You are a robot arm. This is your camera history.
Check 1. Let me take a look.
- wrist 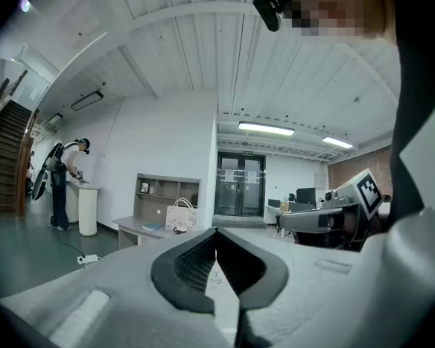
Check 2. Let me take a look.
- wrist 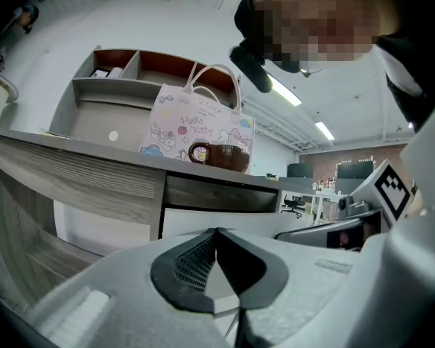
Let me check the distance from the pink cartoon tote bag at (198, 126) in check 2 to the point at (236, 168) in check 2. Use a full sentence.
In the real scene, the pink cartoon tote bag at (198, 126) in check 2 and the point at (236, 168) in check 2 are separated by 0.19 metres, point to point.

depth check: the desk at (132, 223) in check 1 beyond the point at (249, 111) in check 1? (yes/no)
no

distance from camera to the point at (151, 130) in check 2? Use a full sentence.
The distance between the lens and the point at (151, 130) in check 2 is 0.27 metres.

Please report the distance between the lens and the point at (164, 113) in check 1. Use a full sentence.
Measured from the camera, the point at (164, 113) in check 1 is 1.70 metres away.

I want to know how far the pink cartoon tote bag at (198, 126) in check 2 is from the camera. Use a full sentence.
The pink cartoon tote bag at (198, 126) in check 2 is at a depth of 0.32 metres.

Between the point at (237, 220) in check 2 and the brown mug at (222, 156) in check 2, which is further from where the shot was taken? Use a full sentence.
Looking at the brown mug at (222, 156) in check 2 and the point at (237, 220) in check 2, the one further back is the brown mug at (222, 156) in check 2.

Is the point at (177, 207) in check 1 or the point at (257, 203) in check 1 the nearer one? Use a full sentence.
Of the point at (177, 207) in check 1 and the point at (257, 203) in check 1, the one in front from the camera's view is the point at (177, 207) in check 1.

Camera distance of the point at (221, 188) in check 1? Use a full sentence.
The camera depth at the point at (221, 188) in check 1 is 4.33 metres.

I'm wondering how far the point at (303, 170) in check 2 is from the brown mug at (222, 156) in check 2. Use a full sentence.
The estimated distance from the point at (303, 170) in check 2 to the brown mug at (222, 156) in check 2 is 2.67 metres.

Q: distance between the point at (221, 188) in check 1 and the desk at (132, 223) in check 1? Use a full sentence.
The 3D distance between the point at (221, 188) in check 1 and the desk at (132, 223) in check 1 comes to 3.46 metres.

